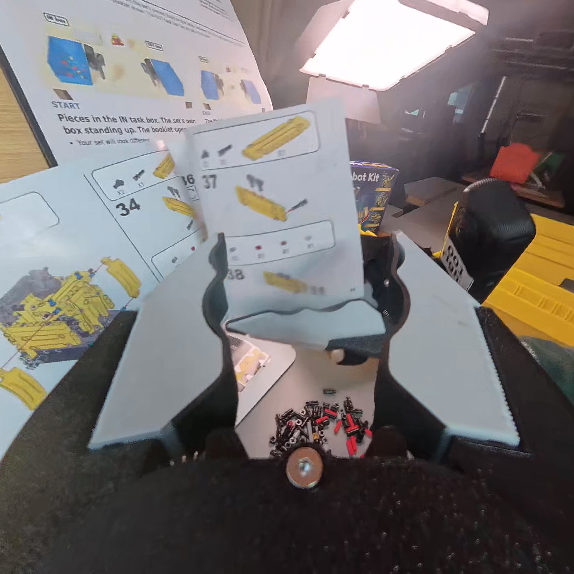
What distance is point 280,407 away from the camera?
39.8 centimetres

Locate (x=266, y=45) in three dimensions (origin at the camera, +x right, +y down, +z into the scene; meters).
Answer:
(-0.237, -3.042, 3.820)

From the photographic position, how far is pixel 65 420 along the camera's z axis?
6.8 cm

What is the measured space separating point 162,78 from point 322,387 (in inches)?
14.90

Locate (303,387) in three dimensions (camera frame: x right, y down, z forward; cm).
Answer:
(2.5, 13.0, 42.8)

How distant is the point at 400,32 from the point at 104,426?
609mm

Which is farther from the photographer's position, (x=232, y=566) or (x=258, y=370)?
(x=258, y=370)

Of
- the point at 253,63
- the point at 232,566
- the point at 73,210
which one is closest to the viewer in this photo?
the point at 232,566

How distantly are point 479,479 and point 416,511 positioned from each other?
0.015m

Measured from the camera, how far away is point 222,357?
3.10 inches

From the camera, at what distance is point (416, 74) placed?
0.568 meters

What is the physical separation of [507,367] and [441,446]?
1.00 inches

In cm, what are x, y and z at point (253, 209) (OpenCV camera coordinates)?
(-1.8, -4.4, 17.6)

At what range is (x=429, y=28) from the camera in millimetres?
435

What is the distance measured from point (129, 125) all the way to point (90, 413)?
217 millimetres

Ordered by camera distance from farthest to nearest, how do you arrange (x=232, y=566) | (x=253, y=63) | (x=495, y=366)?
(x=253, y=63), (x=495, y=366), (x=232, y=566)

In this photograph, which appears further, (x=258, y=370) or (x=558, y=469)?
(x=258, y=370)

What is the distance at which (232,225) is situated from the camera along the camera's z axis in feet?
0.593

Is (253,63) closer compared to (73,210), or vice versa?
(73,210)

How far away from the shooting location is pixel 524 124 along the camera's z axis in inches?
159.26

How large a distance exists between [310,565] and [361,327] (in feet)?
0.554

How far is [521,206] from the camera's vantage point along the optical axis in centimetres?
15.6

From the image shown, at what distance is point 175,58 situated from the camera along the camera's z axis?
265 millimetres
